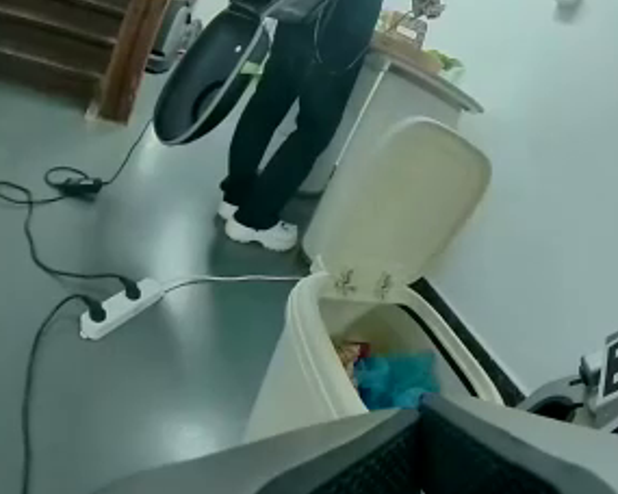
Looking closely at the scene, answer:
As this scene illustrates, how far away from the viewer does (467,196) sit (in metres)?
0.380

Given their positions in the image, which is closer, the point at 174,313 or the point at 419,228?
the point at 419,228

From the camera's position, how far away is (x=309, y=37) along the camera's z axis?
0.901 meters

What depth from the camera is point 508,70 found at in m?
1.023

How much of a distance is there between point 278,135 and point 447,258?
0.809 meters

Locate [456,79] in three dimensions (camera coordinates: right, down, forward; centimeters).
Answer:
(62.9, -78.3, 127.5)

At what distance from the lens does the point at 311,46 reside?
0.913m

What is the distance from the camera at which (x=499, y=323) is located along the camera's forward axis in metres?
0.967

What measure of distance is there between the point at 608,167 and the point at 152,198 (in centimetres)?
153.8

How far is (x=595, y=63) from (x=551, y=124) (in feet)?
0.877

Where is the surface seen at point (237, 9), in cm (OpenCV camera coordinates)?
(-26.2, -70.8, 90.3)

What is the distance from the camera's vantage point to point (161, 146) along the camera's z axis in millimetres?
1604

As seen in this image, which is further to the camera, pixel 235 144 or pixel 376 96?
pixel 235 144

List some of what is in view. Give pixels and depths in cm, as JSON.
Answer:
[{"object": "bin", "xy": [300, 362], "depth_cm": 34.7}, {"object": "person", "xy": [304, 48], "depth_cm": 93.3}]

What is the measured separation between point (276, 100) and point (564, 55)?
104.9 centimetres

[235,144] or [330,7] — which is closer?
[330,7]

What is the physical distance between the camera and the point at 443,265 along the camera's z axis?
48.53 inches

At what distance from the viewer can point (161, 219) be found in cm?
114.8
